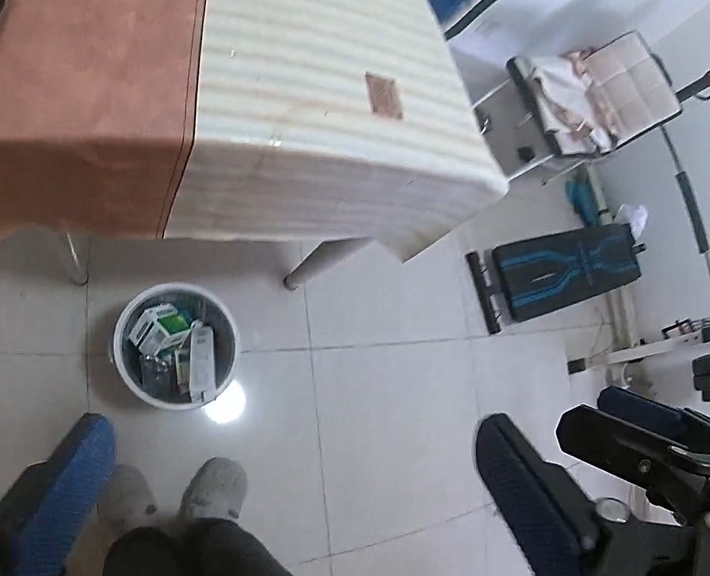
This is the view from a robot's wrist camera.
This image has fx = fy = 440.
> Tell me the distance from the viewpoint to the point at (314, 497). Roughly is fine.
Measured from the camera, the point at (314, 497) is 107 centimeters away.
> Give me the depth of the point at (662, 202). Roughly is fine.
The image puts the point at (662, 202) at a depth of 180 centimeters.
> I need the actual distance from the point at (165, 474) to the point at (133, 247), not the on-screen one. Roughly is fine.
The point at (133, 247) lies at a distance from the point at (165, 474) of about 57 centimeters.
